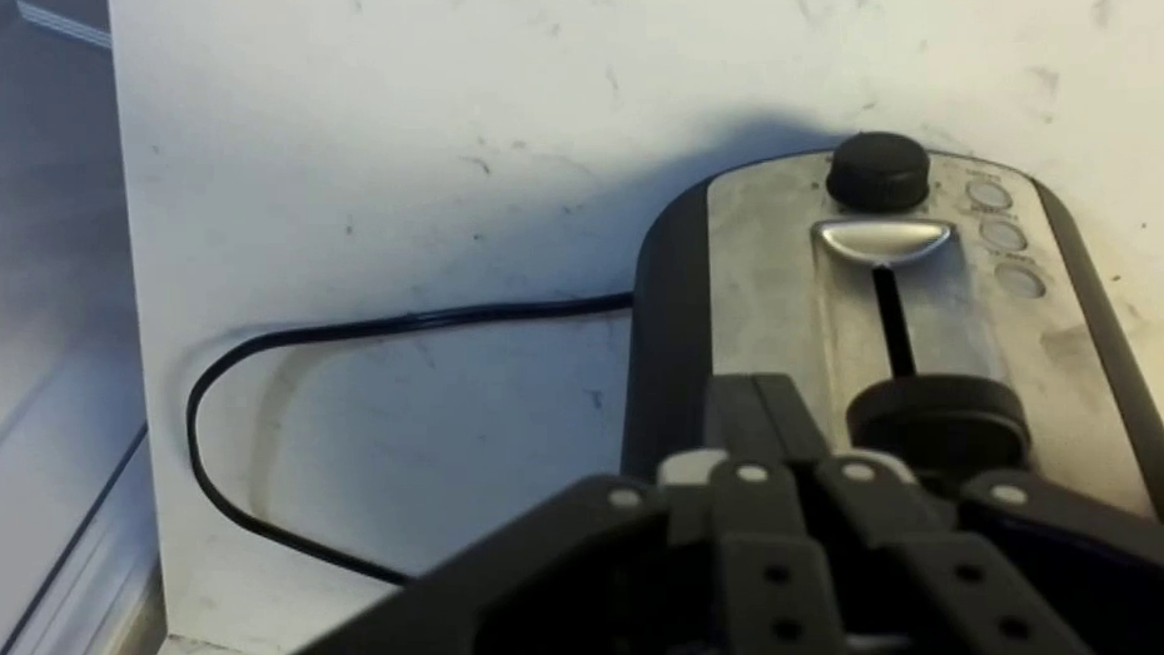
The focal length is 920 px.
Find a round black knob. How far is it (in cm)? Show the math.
Pixel: (879, 162)
Endpoints: (830, 172), (928, 172)
Size in pixels = 928 − 830 = 98 px
Actual size ≈ 2.7 cm
Depth = focal length × actual size ÷ size in pixels = 920 × 2.7 ÷ 98 = 25.3 cm
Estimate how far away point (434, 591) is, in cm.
10.2
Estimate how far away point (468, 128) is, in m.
0.321
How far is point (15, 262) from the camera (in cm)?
80.2
